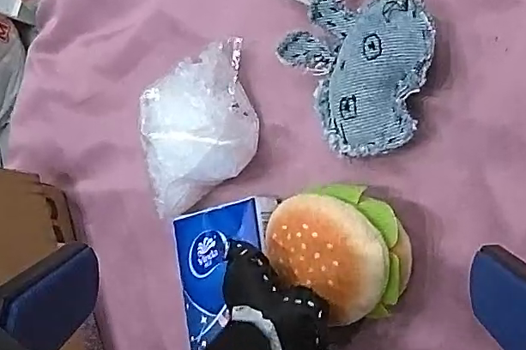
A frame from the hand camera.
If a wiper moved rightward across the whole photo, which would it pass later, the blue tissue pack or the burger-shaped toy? The burger-shaped toy
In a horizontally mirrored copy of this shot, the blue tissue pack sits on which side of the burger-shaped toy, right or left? Right
